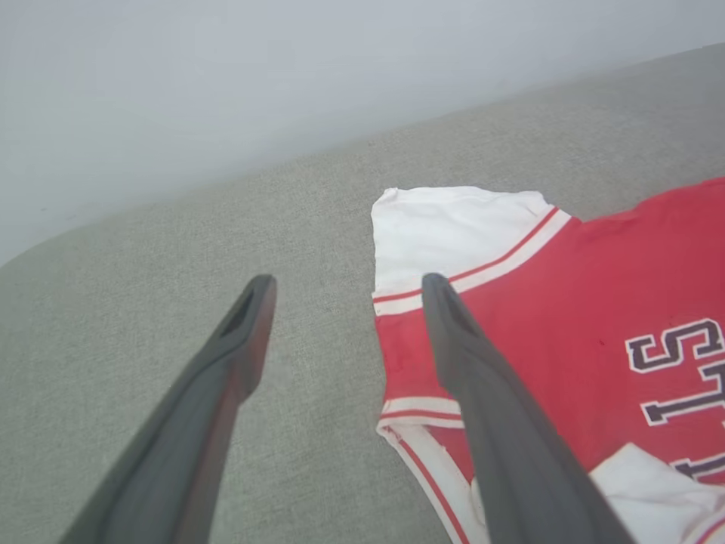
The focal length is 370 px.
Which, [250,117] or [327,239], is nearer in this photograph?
[327,239]

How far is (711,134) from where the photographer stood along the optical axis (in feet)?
1.15

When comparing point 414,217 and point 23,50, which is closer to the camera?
point 414,217

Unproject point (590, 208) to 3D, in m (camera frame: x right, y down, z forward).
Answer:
(0.196, -0.055, 0.310)

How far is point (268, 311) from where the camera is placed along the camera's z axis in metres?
0.10

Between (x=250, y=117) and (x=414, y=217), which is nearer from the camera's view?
(x=414, y=217)

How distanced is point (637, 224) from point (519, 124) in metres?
0.18

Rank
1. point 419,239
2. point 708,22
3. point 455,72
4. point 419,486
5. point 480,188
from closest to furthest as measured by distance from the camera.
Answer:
point 419,486 < point 419,239 < point 480,188 < point 455,72 < point 708,22

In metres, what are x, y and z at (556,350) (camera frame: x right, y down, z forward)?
(0.128, 0.052, 0.243)

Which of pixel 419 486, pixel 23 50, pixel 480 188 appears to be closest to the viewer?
pixel 419 486

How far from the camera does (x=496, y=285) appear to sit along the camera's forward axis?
0.896ft

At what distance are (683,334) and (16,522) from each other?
457 mm

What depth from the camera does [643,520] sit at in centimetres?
18.1

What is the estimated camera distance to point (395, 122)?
612 mm

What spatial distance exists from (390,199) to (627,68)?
0.40 metres

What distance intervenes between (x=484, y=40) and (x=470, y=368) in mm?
633

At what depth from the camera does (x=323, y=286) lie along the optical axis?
29.9 centimetres

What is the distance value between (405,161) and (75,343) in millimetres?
347

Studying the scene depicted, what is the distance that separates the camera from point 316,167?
1.365ft

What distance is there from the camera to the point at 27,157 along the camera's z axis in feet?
1.59

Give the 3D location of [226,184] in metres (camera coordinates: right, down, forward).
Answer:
(-0.159, -0.102, 0.427)

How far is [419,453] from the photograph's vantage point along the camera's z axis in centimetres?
22.3

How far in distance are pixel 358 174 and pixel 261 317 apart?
31.8 centimetres
